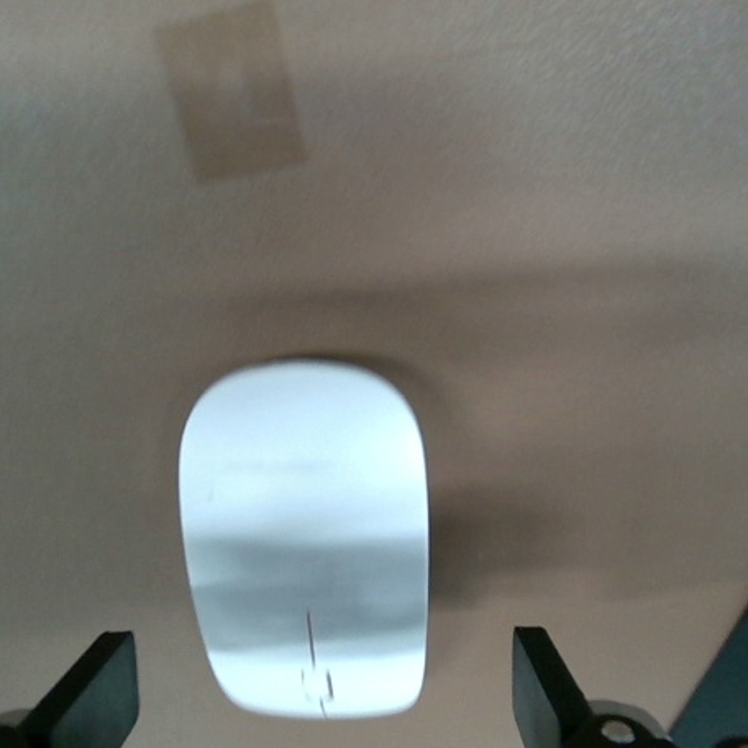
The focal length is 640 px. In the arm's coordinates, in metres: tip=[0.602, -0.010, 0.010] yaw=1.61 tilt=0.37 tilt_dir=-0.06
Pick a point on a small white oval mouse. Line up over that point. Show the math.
Small white oval mouse: at (305, 537)
Going straight down, the gripper lands at: (327, 641)
Error right in the image ≈ -0.004 m
Error up in the image ≈ 0.033 m
Image right, in the arm's axes = (cos(yaw), sin(yaw)) = (cos(1.61), sin(1.61)) = (-0.039, 0.999)
Image up, in the arm's axes = (-sin(yaw), cos(yaw)) = (-0.999, -0.039)
Move = error right × image right + error up × image up = -0.004 × (-0.039, 0.999) + 0.033 × (-0.999, -0.039) = (-0.033, -0.005) m
New position = tip + move = (0.602, -0.010) + (-0.033, -0.005) = (0.569, -0.015) m
Distance to move = √((-0.033)² + (-0.005)²) = 0.033 m
Lined up before the move (within 0.02 m)? 0.033 ≥ 0.02, so no
